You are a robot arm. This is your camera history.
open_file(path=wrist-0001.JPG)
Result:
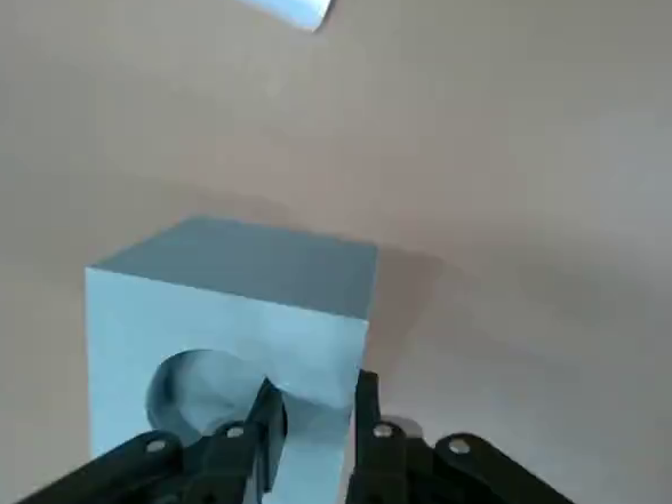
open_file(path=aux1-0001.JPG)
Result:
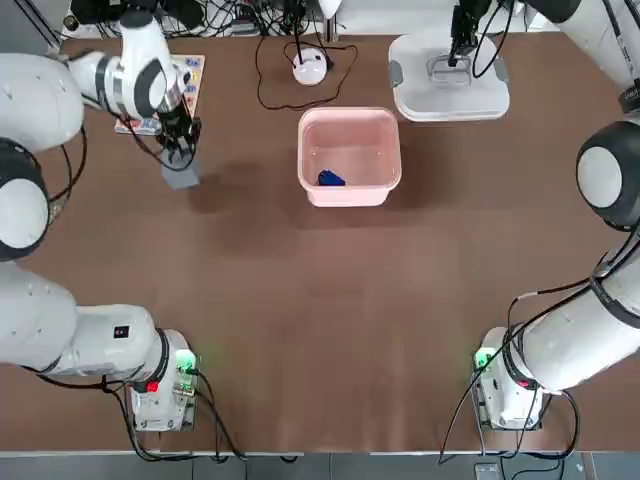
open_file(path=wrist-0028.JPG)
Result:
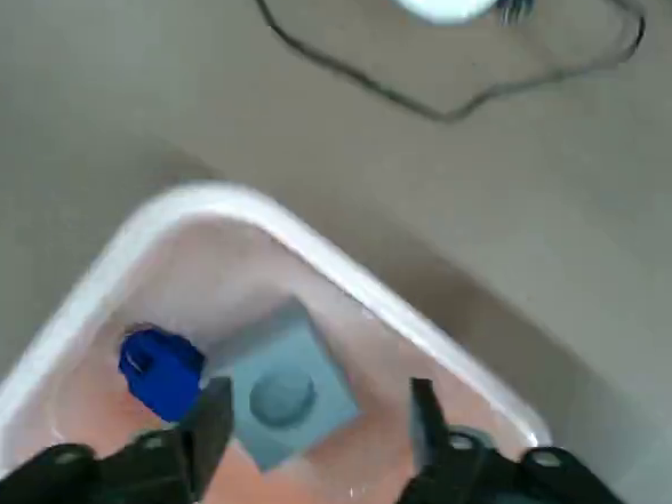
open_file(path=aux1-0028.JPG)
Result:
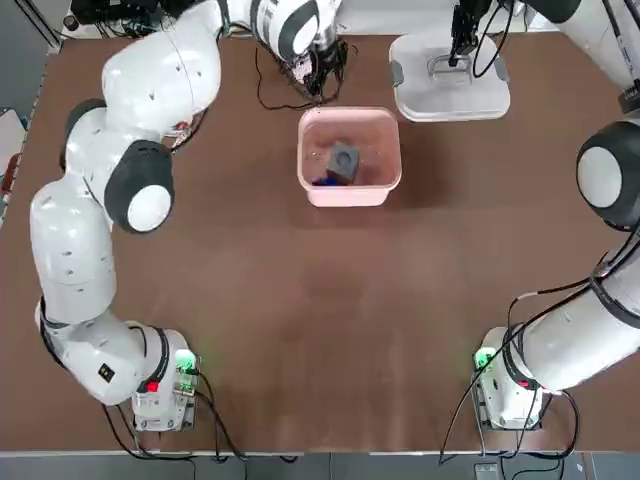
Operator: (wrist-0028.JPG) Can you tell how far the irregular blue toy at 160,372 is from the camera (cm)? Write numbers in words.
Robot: Thirty-five centimetres.
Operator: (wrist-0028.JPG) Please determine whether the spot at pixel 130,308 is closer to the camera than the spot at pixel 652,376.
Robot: Yep.
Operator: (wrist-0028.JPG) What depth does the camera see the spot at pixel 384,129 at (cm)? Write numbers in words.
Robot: Thirty-nine centimetres.
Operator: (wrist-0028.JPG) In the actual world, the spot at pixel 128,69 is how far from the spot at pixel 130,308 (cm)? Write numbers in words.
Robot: Nineteen centimetres.
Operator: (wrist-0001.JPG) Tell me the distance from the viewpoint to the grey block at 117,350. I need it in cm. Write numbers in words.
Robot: Fifteen centimetres.
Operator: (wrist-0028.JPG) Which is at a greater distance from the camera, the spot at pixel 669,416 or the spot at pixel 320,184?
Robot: The spot at pixel 669,416.
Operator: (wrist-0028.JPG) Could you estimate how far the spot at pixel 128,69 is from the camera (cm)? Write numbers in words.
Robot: Thirty-six centimetres.
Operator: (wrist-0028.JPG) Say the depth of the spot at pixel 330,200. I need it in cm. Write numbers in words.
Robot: Thirty-nine centimetres.
